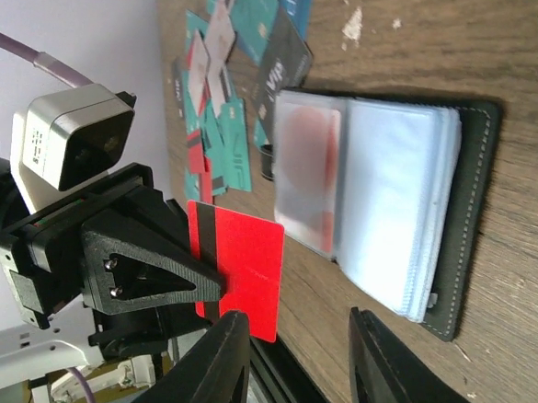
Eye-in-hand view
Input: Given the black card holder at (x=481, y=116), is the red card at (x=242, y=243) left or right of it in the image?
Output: left
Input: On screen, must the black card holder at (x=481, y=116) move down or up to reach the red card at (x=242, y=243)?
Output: down
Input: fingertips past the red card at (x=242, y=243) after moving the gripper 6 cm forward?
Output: no
